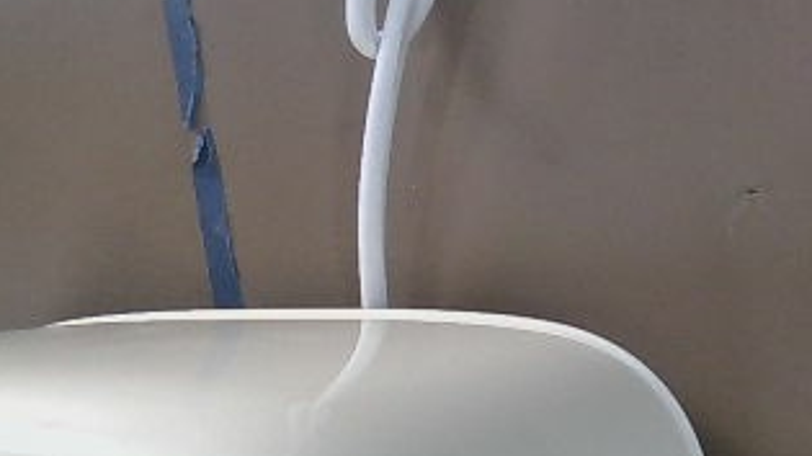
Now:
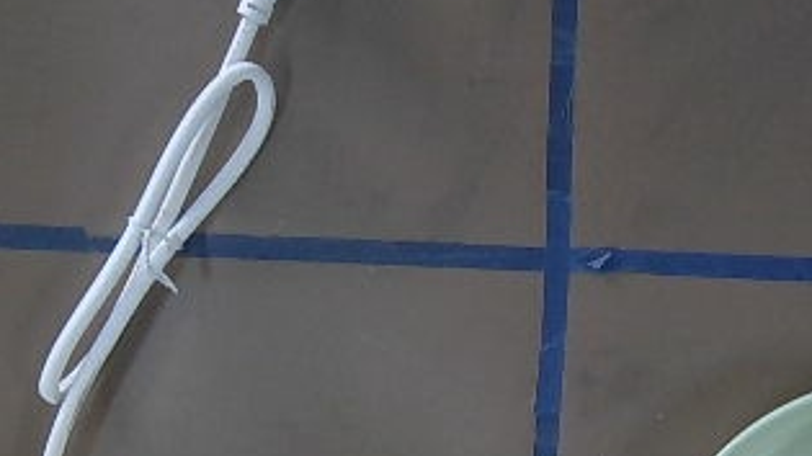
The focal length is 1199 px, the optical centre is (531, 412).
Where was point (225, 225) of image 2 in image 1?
out of view
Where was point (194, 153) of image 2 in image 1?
out of view
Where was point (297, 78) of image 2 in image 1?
out of view
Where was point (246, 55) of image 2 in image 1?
out of view
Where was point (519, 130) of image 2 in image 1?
out of view
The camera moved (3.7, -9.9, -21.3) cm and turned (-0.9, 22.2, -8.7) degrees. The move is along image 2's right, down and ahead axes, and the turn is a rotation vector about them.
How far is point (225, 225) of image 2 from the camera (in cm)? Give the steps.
Match in image 1: out of view, so can't triangulate
Depth by eye ≈ 48.2 cm
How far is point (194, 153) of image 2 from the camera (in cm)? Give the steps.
Match in image 1: out of view, so can't triangulate
Depth by eye ≈ 46.9 cm
